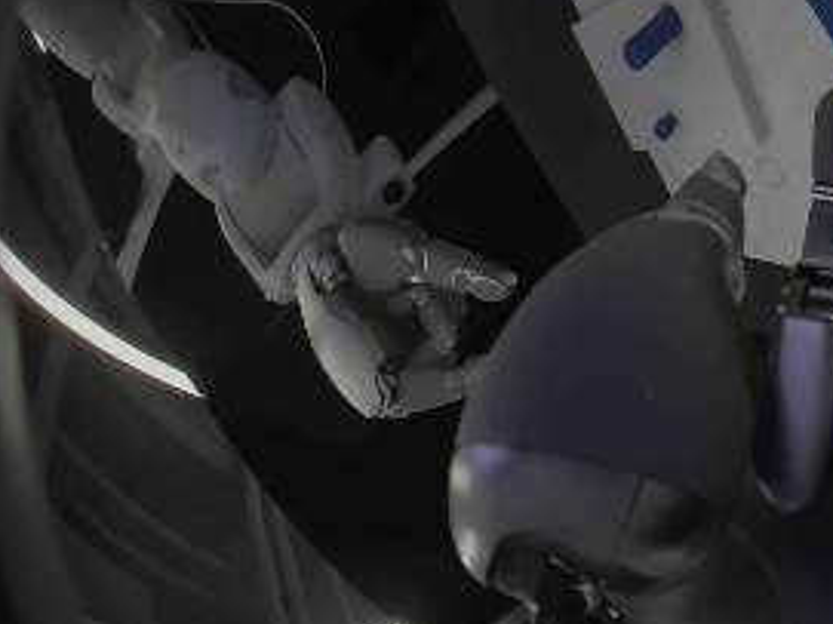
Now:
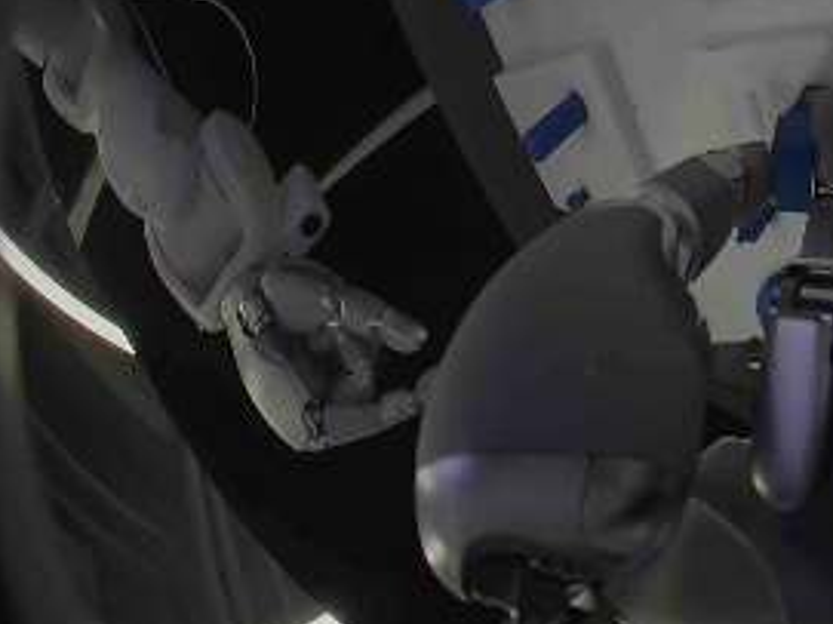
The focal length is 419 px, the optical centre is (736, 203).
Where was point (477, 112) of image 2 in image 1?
[544, 84]
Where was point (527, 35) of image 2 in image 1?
out of view
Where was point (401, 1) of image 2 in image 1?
out of view
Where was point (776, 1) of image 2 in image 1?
out of view
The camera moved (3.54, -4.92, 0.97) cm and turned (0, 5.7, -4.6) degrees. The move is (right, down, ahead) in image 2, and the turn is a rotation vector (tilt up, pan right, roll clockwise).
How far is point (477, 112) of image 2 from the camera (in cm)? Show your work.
Same point in image 1: (544, 84)
Lens distortion: too large to triangulate
Depth by eye ≈ 42.9 cm
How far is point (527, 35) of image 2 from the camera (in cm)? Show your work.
Same point in image 1: out of view, so can't triangulate
Depth by eye ≈ 25.2 cm
